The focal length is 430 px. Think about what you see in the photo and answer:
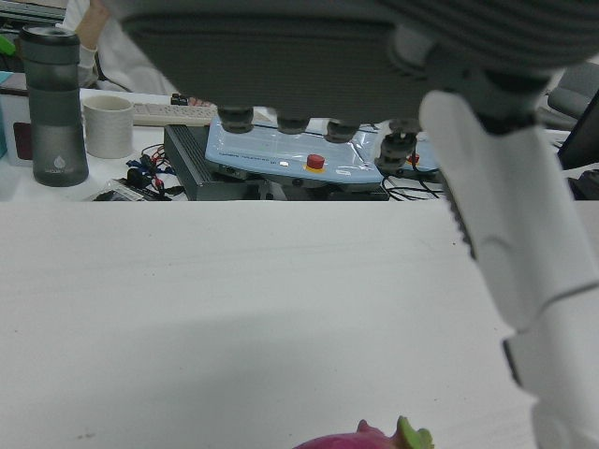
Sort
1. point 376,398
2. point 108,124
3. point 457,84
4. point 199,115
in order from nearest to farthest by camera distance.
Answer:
1. point 457,84
2. point 376,398
3. point 108,124
4. point 199,115

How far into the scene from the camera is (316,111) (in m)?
0.093

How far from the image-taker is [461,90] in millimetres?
73

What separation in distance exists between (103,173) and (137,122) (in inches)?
9.37

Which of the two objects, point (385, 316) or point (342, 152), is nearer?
point (385, 316)

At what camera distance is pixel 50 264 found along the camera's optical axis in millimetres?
425

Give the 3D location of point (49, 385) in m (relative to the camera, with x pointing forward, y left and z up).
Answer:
(0.321, 0.188, -0.122)

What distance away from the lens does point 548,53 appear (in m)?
0.062

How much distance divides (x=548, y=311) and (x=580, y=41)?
0.140 feet

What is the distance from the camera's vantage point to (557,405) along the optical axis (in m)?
0.076

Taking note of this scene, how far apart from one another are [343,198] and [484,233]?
0.637 metres

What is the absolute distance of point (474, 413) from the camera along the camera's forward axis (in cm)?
37.8

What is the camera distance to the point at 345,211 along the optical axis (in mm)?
636

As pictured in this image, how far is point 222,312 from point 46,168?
43.5 cm

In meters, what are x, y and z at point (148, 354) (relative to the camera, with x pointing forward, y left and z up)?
(0.362, 0.128, -0.110)

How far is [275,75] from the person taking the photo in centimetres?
8.3

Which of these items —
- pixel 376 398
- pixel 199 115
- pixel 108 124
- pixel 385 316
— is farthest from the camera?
pixel 199 115

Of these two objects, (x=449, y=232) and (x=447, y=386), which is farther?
(x=449, y=232)

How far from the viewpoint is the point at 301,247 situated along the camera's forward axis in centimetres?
53.6

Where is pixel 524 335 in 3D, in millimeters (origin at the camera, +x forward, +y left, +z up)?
(79, -41, -21)

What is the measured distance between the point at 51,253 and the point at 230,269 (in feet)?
0.590

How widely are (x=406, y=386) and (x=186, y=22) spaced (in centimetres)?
38.1
